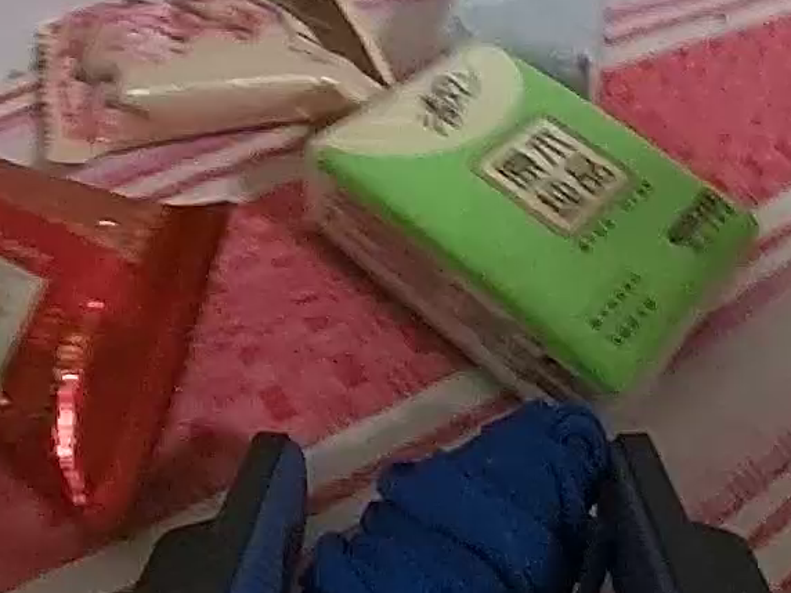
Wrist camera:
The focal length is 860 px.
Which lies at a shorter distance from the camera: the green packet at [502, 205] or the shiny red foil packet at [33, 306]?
The shiny red foil packet.
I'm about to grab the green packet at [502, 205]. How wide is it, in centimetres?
4.7 cm.
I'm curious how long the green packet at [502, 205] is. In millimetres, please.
67 mm.
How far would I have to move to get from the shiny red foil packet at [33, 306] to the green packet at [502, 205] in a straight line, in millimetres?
74 mm.
